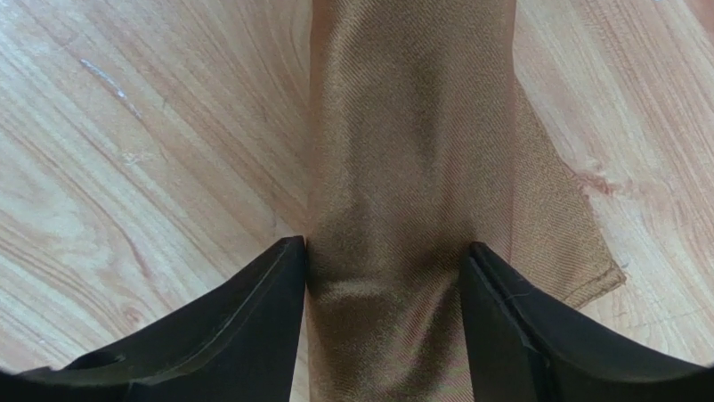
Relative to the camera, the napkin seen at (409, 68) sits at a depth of 138mm.
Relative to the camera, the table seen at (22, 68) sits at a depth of 138mm.
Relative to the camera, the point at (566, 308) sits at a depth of 95mm.
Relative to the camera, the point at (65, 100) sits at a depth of 142mm.
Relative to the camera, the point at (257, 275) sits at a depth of 116mm.
